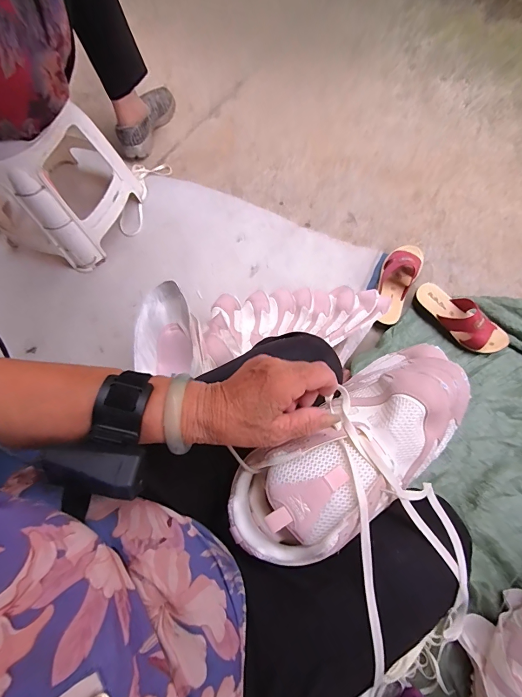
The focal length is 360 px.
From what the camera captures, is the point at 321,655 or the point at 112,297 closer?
the point at 321,655

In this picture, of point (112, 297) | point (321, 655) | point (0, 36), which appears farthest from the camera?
point (112, 297)

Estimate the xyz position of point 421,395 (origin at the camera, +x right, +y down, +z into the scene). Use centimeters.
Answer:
(15.1, 4.5, 32.8)

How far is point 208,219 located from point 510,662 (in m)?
1.094

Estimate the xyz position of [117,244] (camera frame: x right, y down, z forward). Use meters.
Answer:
(-0.357, -0.257, 0.970)

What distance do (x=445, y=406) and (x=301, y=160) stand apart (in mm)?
891

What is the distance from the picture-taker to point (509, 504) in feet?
2.220

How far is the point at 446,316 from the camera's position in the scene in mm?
815

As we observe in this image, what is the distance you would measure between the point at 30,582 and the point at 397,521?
0.996 ft

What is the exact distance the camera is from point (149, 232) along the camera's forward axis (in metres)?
0.985

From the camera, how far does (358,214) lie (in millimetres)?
956

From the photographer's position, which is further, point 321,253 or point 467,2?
point 467,2

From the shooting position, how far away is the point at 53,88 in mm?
653

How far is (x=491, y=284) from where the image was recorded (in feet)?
2.823

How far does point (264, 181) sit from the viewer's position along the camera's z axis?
40.19 inches

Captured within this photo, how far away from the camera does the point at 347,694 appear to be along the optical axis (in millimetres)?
308

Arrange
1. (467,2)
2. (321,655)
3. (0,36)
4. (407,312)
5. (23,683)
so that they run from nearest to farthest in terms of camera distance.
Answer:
(23,683), (321,655), (0,36), (407,312), (467,2)

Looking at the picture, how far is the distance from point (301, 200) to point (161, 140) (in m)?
0.441

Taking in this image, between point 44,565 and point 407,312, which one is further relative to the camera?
point 407,312

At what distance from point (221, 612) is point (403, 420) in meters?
0.232

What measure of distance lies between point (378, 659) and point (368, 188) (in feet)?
3.261

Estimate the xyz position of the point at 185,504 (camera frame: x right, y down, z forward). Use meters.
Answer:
(-0.075, 0.158, 0.358)

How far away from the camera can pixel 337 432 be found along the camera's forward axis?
0.328 m
